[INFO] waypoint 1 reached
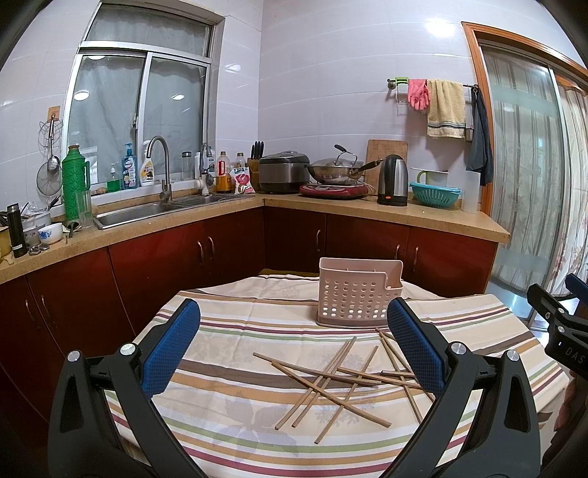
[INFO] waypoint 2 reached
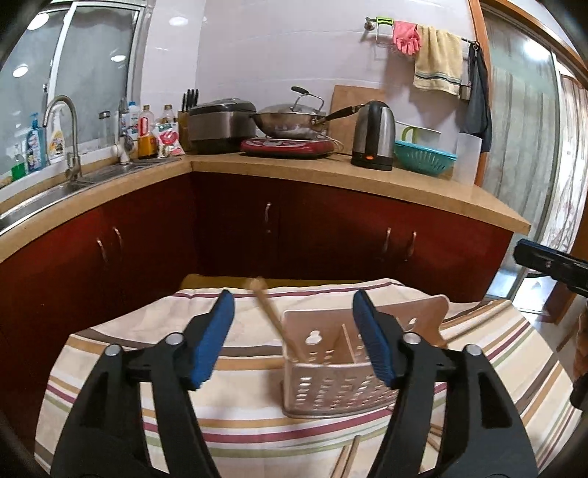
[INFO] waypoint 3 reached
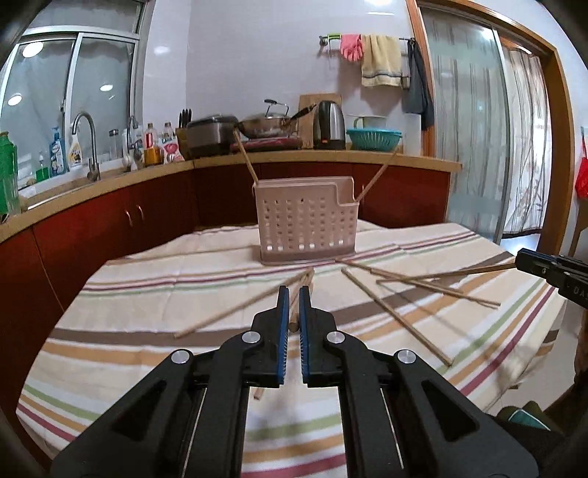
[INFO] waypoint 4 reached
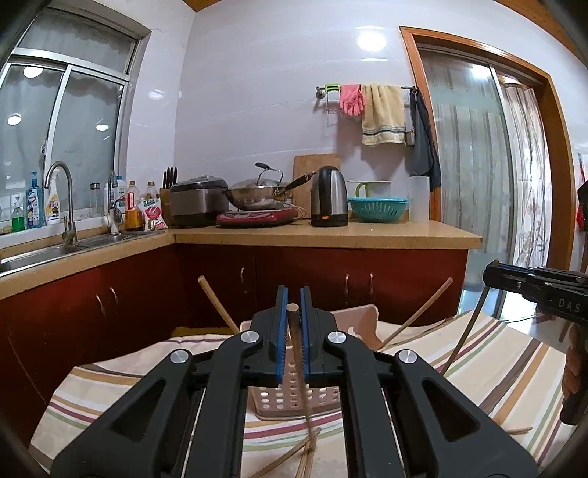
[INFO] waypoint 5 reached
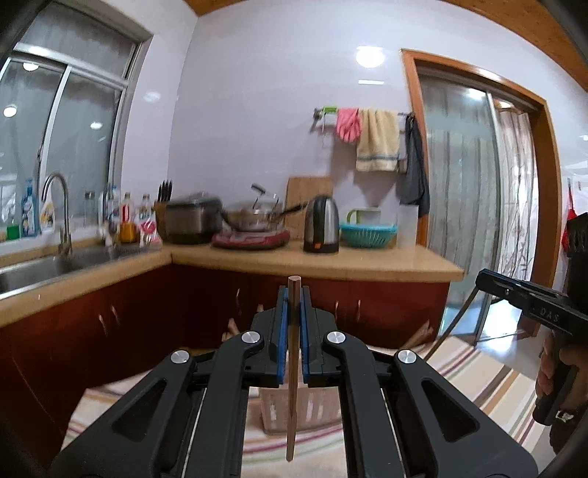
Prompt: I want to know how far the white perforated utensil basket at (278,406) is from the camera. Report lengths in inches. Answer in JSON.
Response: {"value_in": 10.4}

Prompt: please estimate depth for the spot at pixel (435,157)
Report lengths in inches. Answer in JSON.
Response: {"value_in": 51.2}

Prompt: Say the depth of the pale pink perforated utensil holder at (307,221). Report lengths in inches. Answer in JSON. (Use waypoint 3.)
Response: {"value_in": 15.1}

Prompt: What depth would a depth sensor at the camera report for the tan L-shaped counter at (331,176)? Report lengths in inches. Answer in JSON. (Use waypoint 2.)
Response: {"value_in": 22.3}

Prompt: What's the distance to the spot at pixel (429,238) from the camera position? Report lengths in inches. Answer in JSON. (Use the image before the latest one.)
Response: {"value_in": 22.9}

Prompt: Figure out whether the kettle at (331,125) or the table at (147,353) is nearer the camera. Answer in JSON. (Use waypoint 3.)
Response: {"value": "table"}

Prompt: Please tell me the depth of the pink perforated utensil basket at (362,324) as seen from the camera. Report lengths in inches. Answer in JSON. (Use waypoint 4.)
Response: {"value_in": 11.8}

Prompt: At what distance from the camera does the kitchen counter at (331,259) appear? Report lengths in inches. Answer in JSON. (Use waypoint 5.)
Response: {"value_in": 32.0}

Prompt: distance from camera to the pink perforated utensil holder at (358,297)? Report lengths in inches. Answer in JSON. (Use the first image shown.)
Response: {"value_in": 17.5}

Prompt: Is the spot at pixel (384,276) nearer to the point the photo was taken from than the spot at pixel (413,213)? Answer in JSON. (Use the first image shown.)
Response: {"value": true}

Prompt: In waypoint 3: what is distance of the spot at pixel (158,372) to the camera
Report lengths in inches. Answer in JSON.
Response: {"value_in": 2.0}

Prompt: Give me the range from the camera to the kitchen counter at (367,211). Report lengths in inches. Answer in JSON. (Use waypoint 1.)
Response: {"value_in": 33.4}

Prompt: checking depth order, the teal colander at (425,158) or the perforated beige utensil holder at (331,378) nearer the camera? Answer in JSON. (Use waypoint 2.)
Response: {"value": "perforated beige utensil holder"}

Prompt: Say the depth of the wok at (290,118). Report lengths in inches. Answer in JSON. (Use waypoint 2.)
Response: {"value_in": 28.5}

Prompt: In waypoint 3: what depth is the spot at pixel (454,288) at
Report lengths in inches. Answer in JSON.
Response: {"value_in": 11.9}

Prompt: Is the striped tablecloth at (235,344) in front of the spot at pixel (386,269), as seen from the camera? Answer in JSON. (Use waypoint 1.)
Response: {"value": true}

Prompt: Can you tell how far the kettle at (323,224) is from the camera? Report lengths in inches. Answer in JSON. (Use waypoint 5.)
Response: {"value_in": 33.6}

